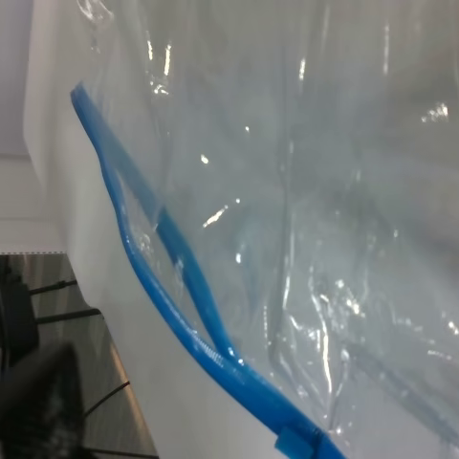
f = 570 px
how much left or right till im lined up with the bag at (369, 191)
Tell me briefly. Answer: Probably 3.2 centimetres to the right.
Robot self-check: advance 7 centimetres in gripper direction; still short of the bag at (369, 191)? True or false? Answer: True.
